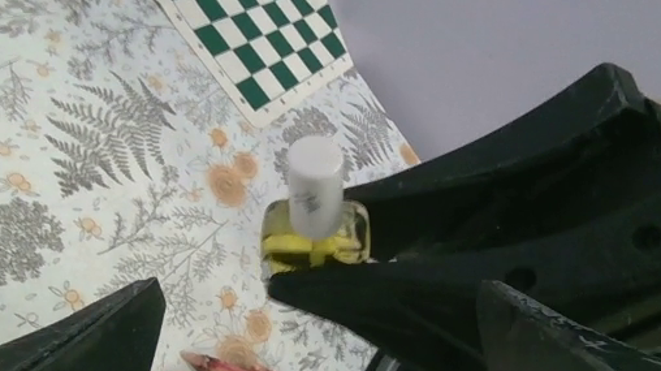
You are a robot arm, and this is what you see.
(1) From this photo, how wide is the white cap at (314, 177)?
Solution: 1.5 centimeters
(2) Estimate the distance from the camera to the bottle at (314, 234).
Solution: 16.8 centimeters
